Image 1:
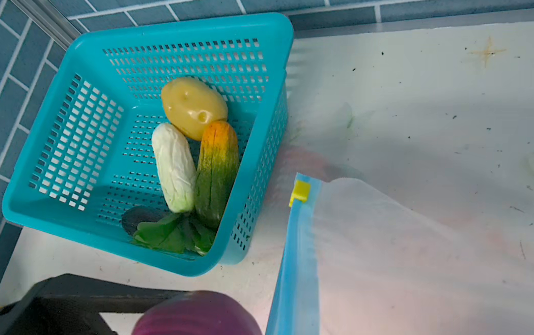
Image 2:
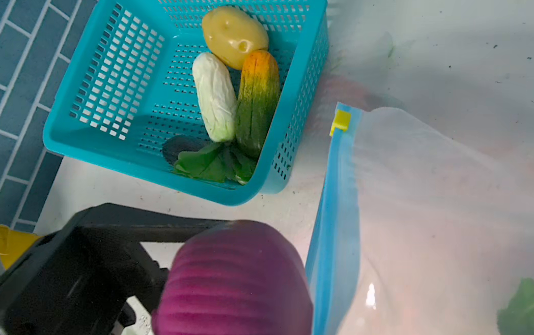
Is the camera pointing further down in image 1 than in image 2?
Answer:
no
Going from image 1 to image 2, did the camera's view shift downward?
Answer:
yes
